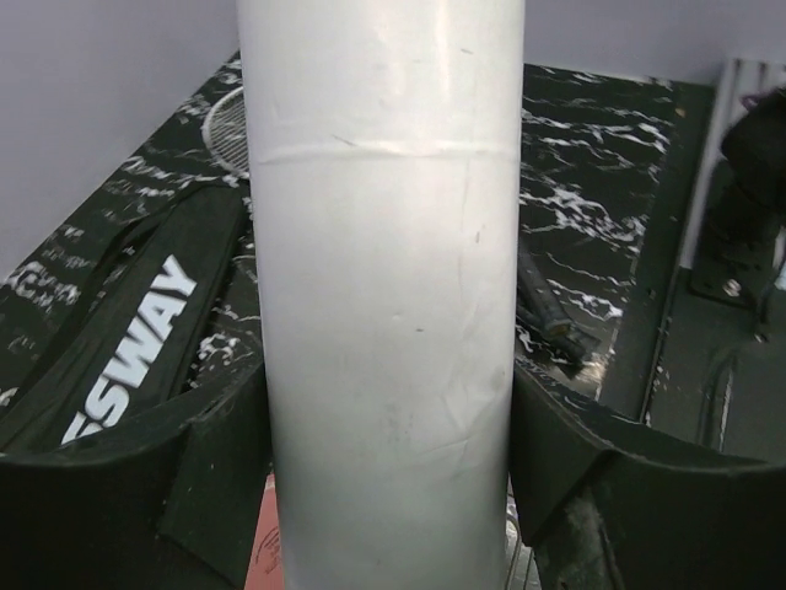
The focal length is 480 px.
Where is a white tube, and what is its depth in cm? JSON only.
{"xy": [383, 103], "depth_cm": 8.6}
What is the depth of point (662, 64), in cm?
70.4
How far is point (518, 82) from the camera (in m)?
0.101
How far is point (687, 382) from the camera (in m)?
0.432
